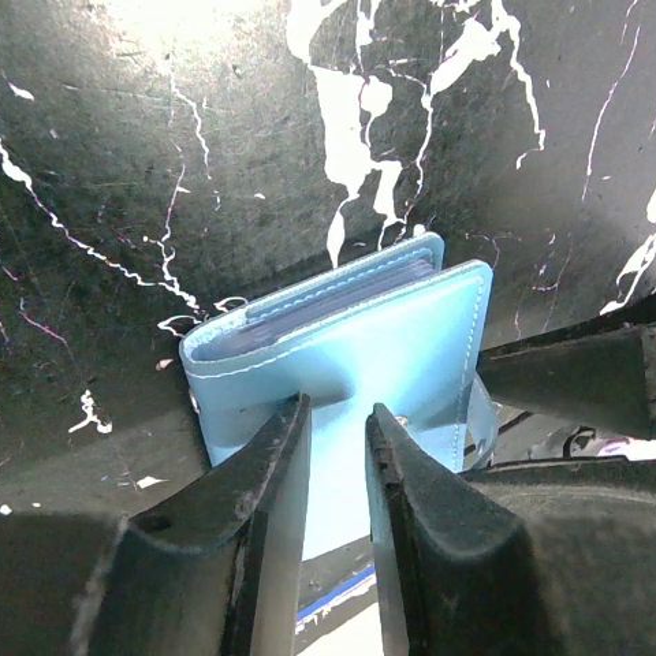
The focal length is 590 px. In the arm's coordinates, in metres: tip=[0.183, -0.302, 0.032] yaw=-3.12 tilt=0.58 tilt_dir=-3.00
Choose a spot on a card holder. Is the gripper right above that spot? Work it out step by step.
Card holder: at (362, 338)
Going straight down, the gripper lands at: (329, 399)
Gap right in the picture: about 0.008 m
Gap up in the picture: about 0.019 m
Picture right, in the arm's axes = (cos(yaw), sin(yaw)) = (cos(-3.12), sin(-3.12)) = (-1.000, -0.022)
Picture up, in the arm's axes = (-sin(yaw), cos(yaw)) = (0.022, -1.000)
Move = gap right * picture right + gap up * picture up = 0.008 * (-1.000, -0.022) + 0.019 * (0.022, -1.000) = (-0.008, -0.019) m
Goal = tip + move = (0.183, -0.302) + (-0.008, -0.019) = (0.175, -0.321) m
Distance to move = sqrt((-0.008)^2 + (-0.019)^2) = 0.021 m
Lined up (within 0.02 m)? 0.021 >= 0.02, so no
